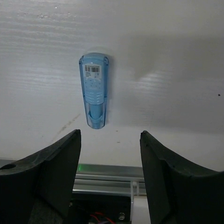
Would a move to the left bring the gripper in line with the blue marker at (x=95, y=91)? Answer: Yes.
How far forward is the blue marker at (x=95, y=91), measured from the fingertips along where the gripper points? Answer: 4.8 centimeters.
